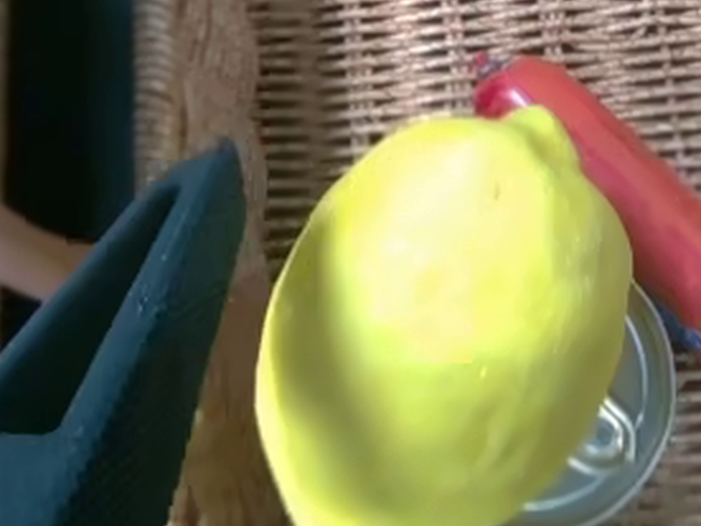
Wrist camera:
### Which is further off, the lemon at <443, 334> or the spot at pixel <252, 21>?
spot at pixel <252, 21>

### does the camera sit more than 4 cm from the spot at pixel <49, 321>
Yes.

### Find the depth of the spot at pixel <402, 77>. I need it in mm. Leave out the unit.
236

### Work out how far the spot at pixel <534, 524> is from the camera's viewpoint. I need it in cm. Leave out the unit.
17.6

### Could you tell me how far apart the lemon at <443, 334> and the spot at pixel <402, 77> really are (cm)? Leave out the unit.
13.8

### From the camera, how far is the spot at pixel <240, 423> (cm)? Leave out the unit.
20.0

